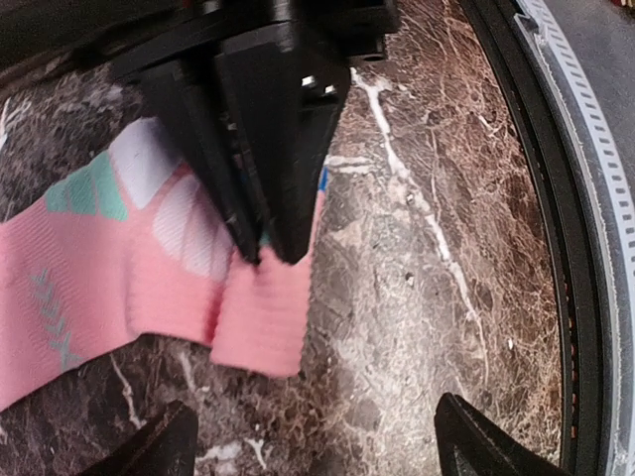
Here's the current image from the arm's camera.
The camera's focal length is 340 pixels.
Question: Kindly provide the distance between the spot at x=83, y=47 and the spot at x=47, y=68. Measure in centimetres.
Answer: 2.9 centimetres

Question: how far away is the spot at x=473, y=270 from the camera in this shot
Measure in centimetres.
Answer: 16.2 centimetres

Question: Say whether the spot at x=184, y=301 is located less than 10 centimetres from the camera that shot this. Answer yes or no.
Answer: no

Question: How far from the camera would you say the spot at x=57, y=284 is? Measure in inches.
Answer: 5.0 inches

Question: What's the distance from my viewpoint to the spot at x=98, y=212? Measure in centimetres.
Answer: 13.2 centimetres

